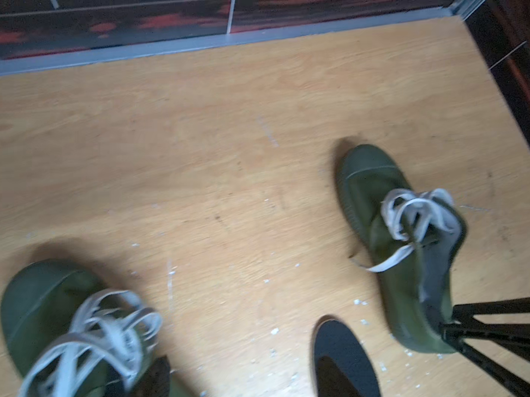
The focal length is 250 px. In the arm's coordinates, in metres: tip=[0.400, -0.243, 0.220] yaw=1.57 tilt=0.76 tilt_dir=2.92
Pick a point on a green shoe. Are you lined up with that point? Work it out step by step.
Green shoe: pixel (411, 230)
Where the gripper would land if it went straight down: (198, 320)
Offset right in the image: about 0.209 m
Offset up in the image: about 0.087 m
Image right, in the arm's axes = (cos(yaw), sin(yaw)) = (cos(1.57), sin(1.57)) = (0.001, 1.000)
Image up, in the arm's axes = (-sin(yaw), cos(yaw)) = (-1.000, 0.001)
Move = offset right * image right + offset up * image up = 0.209 * (0.001, 1.000) + 0.087 * (-1.000, 0.001) = (-0.087, 0.209) m
Target = tip + move = (0.400, -0.243) + (-0.087, 0.209) = (0.313, -0.034) m
Length of the move = sqrt((-0.087)^2 + 0.209^2) = 0.226 m
Lined up (within 0.02 m)? 0.226 >= 0.02, so no
